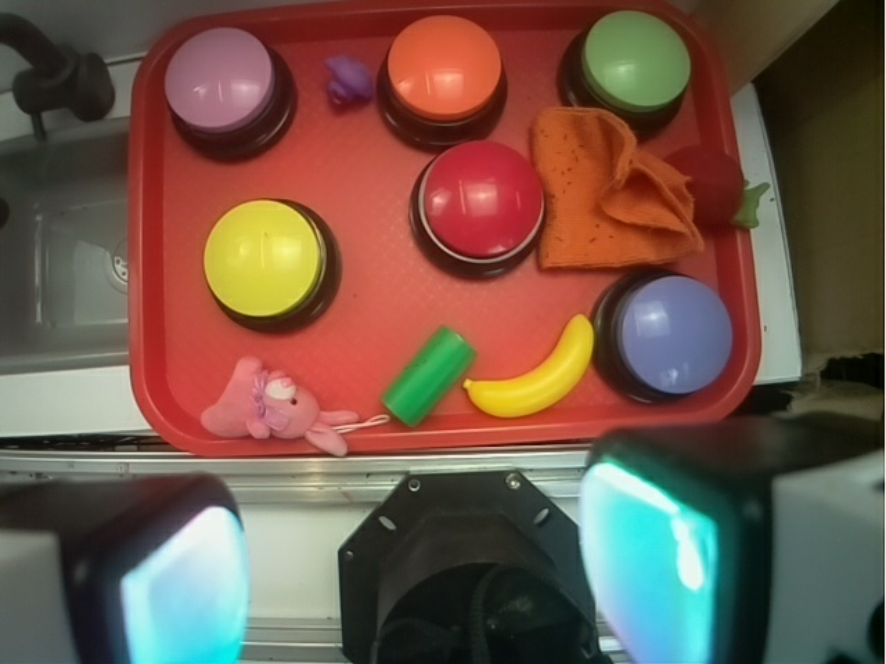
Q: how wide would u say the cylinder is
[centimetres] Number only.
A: 2.7
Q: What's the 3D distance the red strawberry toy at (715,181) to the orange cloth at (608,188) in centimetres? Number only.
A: 6.7
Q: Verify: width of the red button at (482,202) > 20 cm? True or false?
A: False
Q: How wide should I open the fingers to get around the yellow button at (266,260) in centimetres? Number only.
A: 6.9
